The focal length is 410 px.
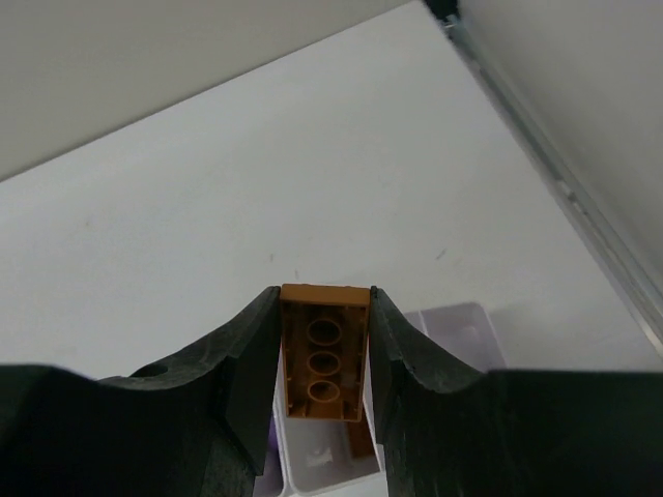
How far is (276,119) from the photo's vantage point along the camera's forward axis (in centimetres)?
52.9

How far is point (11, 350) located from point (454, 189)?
1.784 feet

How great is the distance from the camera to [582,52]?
0.34 m

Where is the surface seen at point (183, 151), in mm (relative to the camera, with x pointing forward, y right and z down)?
(545, -211, -126)

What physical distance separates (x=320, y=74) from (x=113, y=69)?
266mm

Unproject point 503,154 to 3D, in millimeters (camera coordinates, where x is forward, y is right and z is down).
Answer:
(428, 173, -96)

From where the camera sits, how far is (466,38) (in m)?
0.54

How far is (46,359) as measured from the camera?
461 millimetres

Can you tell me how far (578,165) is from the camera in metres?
0.40

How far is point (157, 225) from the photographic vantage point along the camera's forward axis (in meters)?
0.50

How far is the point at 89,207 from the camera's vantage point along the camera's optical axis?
1.789 ft

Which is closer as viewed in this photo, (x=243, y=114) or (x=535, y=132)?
(x=535, y=132)

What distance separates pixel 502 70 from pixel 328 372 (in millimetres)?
470

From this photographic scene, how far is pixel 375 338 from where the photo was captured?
11.3 centimetres

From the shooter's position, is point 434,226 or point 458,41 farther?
point 458,41

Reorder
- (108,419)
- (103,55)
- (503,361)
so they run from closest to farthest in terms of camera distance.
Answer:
(108,419) → (503,361) → (103,55)

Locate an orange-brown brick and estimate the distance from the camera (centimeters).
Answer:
[324,347], 14.9 centimeters

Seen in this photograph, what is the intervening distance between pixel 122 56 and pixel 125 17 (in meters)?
0.05
